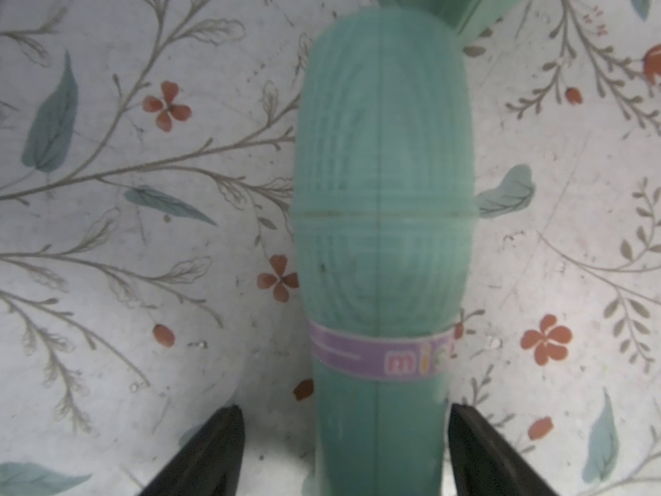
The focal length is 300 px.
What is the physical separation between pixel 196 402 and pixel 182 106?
91 millimetres

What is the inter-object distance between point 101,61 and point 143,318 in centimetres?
7.8

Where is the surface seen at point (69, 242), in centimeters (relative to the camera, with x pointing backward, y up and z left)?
(-10.2, 0.2, 8.5)

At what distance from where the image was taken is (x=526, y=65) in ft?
0.32

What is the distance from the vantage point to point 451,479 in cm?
10.4

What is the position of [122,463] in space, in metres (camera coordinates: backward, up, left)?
(-0.105, -0.068, 0.070)

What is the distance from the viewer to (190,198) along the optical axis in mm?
101

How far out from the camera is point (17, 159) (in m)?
0.10

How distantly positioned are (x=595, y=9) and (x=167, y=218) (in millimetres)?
154

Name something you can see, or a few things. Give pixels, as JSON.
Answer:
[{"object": "green microphone", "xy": [382, 191]}]

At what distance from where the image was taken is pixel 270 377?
10.3 centimetres

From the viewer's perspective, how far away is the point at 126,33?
0.323ft

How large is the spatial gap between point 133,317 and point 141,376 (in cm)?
1.9

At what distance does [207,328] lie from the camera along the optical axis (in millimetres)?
102

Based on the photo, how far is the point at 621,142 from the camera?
0.10 meters
